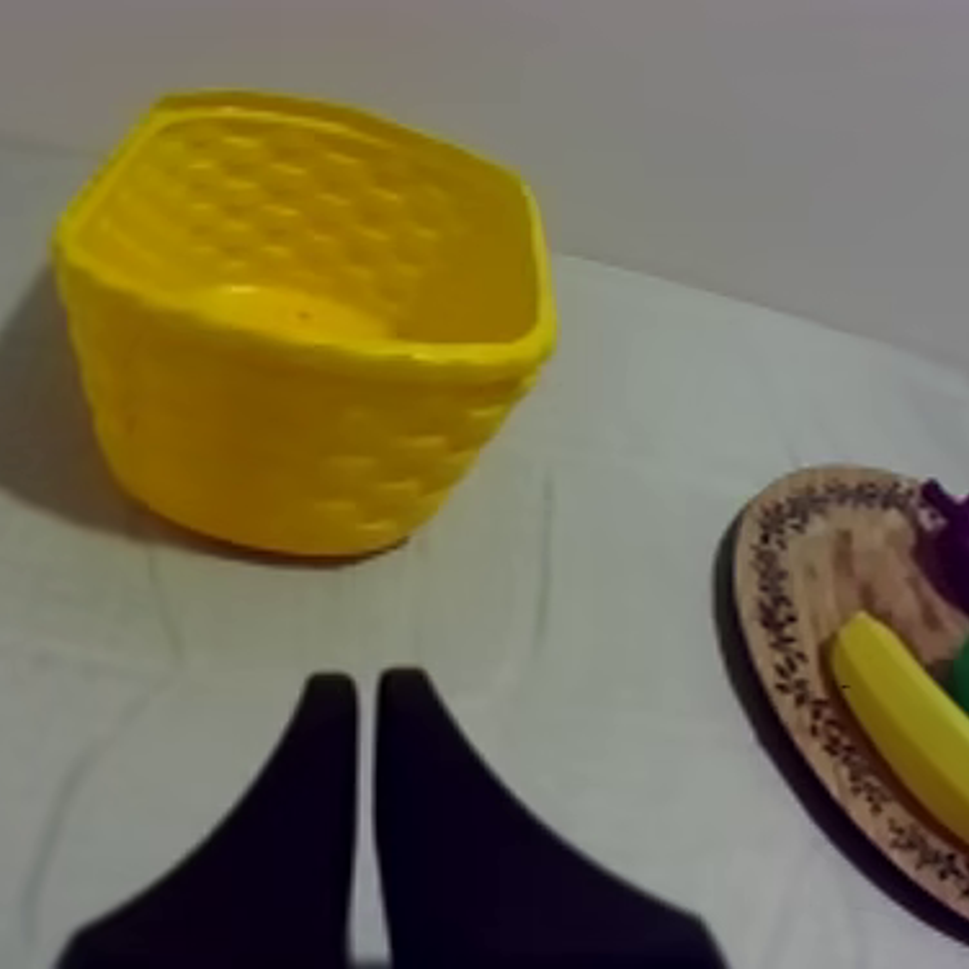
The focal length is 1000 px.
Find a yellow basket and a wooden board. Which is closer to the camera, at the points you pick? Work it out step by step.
Yellow basket: at (305, 261), depth ~ 54.5 cm
Wooden board: at (828, 550), depth ~ 49.2 cm
Comparison: 49.2 < 54.5
Closer to the camera: wooden board
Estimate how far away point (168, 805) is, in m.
0.307
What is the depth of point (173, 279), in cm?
51.1
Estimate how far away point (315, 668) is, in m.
0.368
